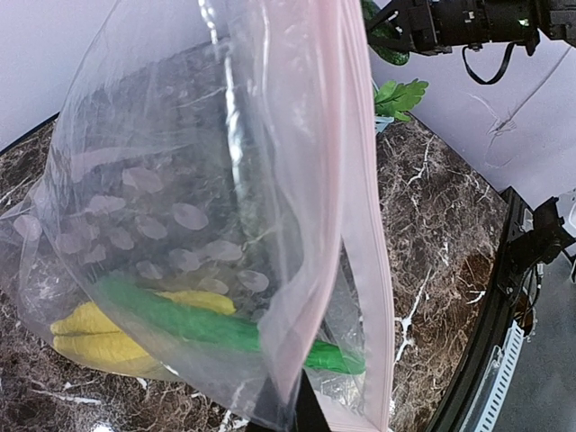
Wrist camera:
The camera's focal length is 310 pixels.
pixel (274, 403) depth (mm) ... 70
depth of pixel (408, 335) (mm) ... 362
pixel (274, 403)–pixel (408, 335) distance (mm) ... 353
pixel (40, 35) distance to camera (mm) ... 295
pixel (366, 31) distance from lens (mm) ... 304
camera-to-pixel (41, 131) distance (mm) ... 371
